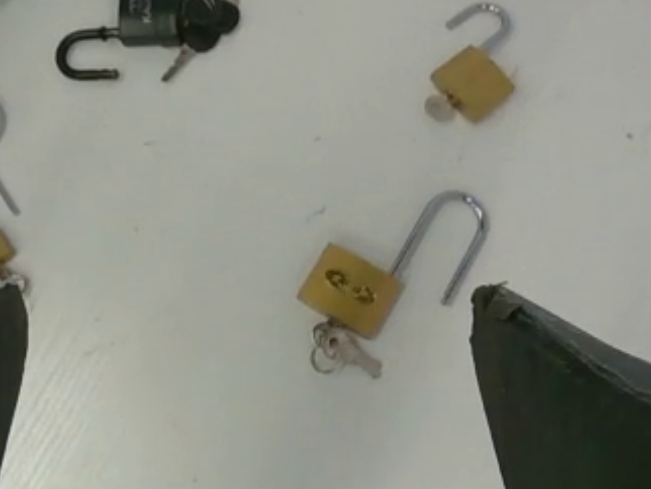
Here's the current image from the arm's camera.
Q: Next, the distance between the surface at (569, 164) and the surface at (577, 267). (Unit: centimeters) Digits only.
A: 7.7
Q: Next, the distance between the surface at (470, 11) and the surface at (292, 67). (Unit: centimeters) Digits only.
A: 14.5
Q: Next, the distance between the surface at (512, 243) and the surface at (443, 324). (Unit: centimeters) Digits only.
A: 7.7
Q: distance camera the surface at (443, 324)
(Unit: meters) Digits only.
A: 0.551
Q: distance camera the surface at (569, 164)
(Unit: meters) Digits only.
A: 0.585
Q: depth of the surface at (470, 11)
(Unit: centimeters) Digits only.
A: 61.6
